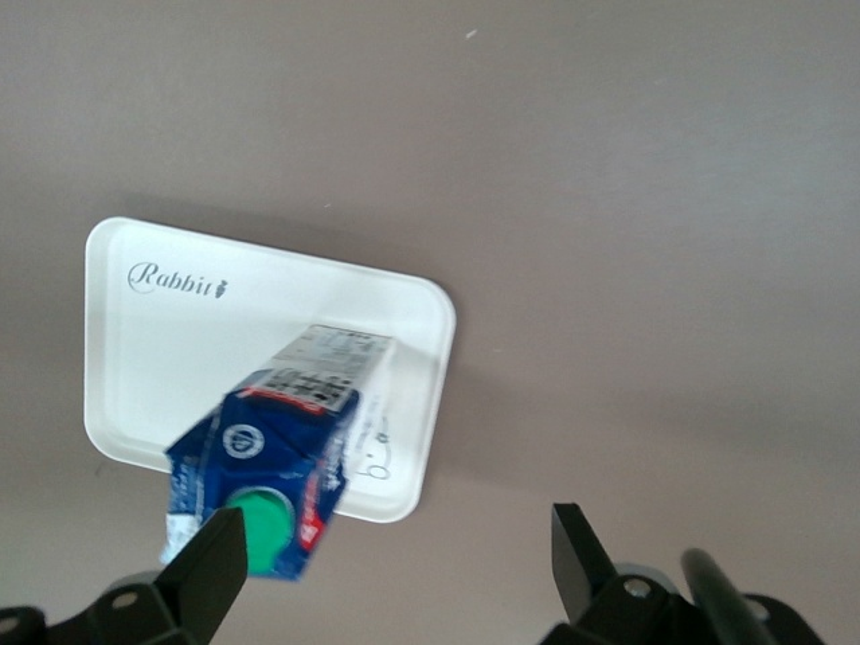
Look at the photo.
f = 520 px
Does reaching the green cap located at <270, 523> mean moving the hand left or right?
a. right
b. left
b
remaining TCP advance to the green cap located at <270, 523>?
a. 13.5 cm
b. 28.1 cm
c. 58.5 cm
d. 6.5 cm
d
